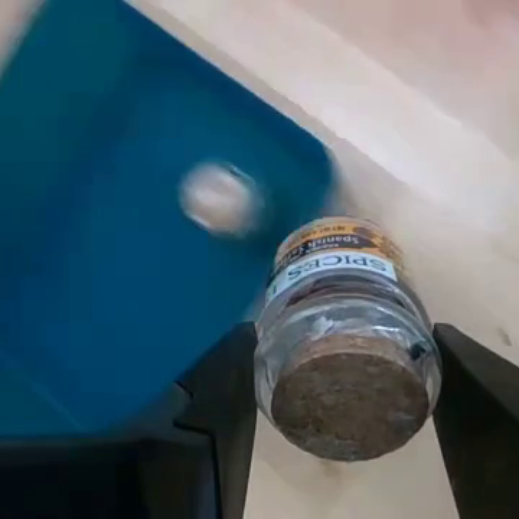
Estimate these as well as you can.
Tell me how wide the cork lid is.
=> The true width of the cork lid is 2.9 centimeters.
